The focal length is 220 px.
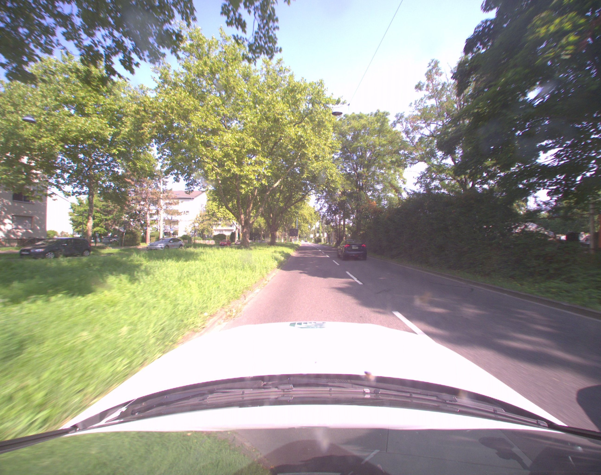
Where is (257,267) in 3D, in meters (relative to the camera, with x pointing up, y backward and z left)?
(-1.19, -8.69, 1.84)

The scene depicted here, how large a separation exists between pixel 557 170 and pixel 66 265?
16.2 metres

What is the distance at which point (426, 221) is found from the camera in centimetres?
1132

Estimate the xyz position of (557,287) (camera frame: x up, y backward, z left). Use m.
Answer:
(-1.20, -5.32, -6.00)

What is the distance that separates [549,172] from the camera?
651 centimetres

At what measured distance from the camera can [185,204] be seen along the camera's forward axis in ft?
202

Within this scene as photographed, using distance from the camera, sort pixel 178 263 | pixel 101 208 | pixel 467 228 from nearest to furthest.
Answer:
1. pixel 467 228
2. pixel 178 263
3. pixel 101 208

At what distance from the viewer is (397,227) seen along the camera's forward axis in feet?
46.0

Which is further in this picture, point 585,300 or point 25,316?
point 585,300

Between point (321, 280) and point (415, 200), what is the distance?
6906 millimetres

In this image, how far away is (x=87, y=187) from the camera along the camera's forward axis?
77.9ft

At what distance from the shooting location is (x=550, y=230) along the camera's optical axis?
648 centimetres

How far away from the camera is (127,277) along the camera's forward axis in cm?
555

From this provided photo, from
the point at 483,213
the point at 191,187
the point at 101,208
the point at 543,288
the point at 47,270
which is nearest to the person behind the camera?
the point at 543,288

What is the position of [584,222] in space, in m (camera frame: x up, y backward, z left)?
(0.35, -5.55, -6.91)

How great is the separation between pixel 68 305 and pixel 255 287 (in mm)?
4260

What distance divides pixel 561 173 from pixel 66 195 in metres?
29.5

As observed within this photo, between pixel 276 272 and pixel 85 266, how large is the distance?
683cm

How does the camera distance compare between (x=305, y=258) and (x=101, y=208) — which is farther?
(x=101, y=208)

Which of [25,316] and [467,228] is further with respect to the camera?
[467,228]

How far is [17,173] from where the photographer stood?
15337 millimetres

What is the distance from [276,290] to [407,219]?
931 centimetres

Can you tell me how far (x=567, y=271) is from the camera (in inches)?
227
